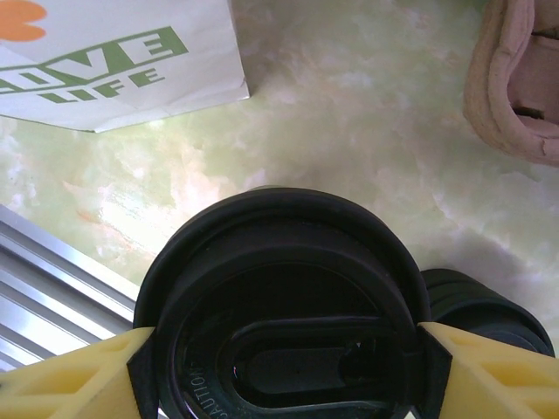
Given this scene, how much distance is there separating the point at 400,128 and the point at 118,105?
0.569 feet

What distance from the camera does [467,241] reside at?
0.793ft

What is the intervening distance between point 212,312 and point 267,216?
0.092 feet

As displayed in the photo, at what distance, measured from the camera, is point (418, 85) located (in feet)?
0.74

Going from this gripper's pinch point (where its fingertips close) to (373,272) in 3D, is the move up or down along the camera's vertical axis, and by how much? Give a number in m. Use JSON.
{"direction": "up", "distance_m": 0.021}

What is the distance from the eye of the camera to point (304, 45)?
22.2cm

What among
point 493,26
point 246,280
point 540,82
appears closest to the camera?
point 246,280

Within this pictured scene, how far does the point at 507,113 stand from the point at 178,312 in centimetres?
17.3

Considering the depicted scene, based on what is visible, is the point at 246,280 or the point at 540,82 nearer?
the point at 246,280

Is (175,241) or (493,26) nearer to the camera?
(175,241)

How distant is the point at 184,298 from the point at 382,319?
0.162 ft

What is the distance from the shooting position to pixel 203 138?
231 millimetres

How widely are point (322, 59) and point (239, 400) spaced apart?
0.673ft

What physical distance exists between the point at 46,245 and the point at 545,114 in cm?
34.3

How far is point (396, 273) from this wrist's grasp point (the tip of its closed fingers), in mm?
36

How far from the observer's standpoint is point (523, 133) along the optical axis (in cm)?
16.5

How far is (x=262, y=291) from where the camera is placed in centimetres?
8.5

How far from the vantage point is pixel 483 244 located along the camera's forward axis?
0.24 metres

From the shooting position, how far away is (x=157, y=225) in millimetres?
240

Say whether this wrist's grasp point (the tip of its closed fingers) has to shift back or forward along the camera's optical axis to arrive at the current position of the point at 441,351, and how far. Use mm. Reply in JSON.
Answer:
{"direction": "back", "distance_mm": 18}

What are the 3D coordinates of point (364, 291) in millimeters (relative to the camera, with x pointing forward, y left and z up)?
(85, -21, -20)

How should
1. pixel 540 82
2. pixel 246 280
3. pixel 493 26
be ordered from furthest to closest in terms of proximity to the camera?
pixel 540 82, pixel 493 26, pixel 246 280

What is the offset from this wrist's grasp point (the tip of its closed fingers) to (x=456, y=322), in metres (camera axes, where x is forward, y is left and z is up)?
(0.091, -0.093, -0.025)

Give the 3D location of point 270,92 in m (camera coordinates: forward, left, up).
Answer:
(0.226, 0.008, 0.079)

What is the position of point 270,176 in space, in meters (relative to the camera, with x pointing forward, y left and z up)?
(0.235, 0.008, 0.023)

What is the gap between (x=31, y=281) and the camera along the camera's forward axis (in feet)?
0.81

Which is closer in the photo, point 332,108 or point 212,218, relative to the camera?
point 212,218
